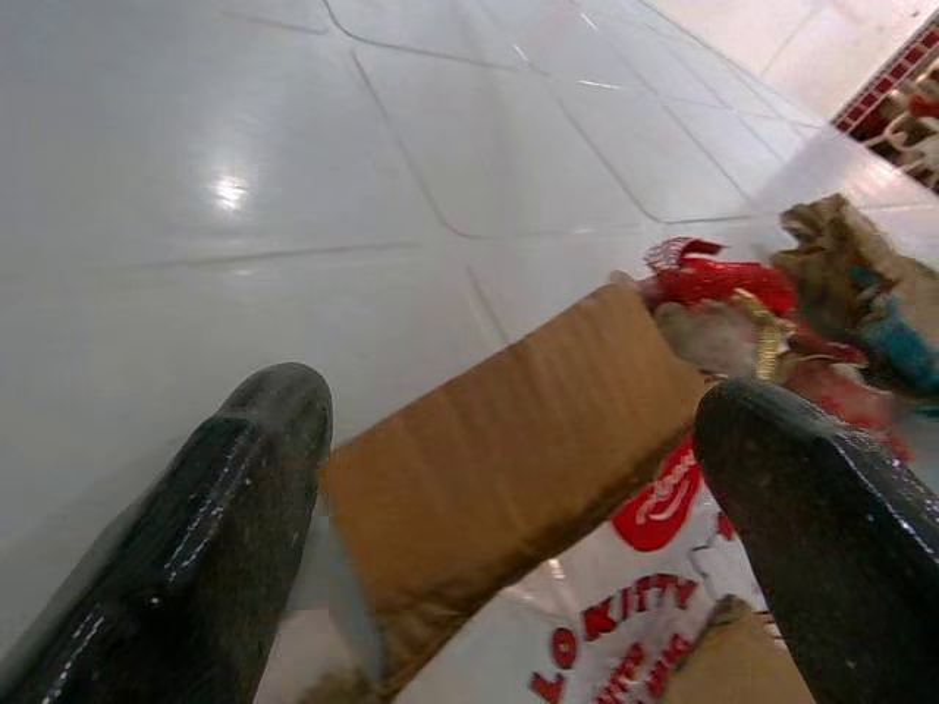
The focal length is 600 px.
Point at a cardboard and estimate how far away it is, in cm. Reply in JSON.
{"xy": [501, 468], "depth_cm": 10.7}
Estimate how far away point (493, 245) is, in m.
0.177
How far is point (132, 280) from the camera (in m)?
0.112
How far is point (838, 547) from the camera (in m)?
0.067
